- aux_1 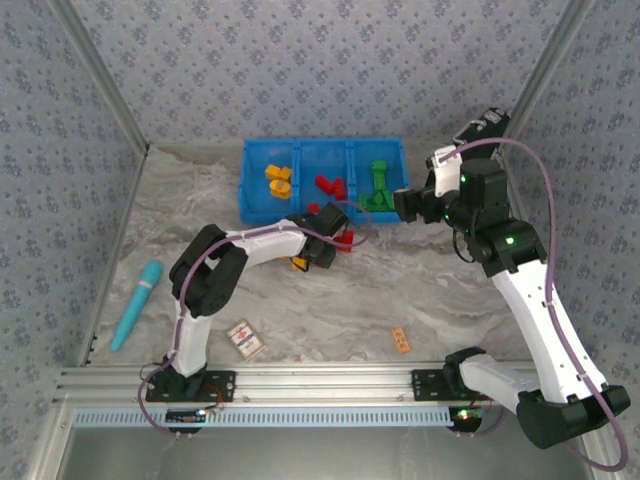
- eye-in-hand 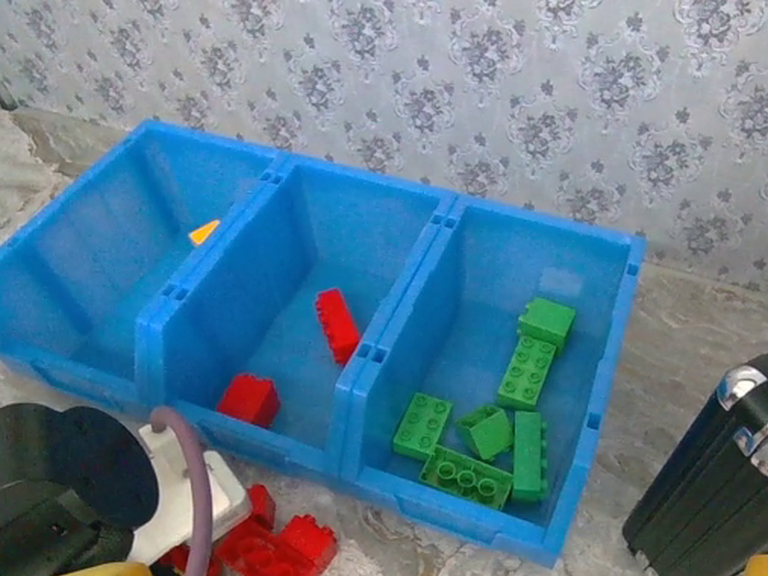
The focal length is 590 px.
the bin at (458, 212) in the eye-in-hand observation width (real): 5.8 inches
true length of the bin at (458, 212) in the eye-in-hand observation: 9.6 inches
